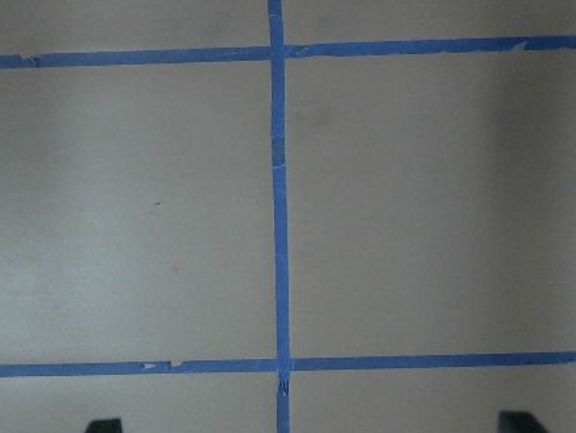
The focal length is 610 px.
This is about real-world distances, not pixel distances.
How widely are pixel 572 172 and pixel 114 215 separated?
0.350m

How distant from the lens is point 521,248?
47.8cm

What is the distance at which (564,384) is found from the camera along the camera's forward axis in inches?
19.39

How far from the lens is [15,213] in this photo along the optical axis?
464mm

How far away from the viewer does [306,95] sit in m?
0.459

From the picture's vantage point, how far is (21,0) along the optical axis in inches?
17.50

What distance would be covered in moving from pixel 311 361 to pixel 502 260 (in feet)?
0.546

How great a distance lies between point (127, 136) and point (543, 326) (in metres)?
0.353

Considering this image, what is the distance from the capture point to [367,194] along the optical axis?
470 mm

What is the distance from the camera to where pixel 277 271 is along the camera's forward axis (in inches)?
18.72

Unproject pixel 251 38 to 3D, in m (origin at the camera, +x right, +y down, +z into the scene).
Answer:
(-0.027, -0.132, 0.452)

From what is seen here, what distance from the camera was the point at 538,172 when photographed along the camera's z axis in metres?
0.471

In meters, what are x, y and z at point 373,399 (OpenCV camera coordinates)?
(0.068, 0.144, 0.491)

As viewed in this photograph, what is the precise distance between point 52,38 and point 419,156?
0.949 ft

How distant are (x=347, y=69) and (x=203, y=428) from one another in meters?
0.302

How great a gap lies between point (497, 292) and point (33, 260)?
0.360 metres

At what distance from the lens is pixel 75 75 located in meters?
0.453

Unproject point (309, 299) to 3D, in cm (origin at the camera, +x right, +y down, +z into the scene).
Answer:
(1.6, 6.4, 47.9)
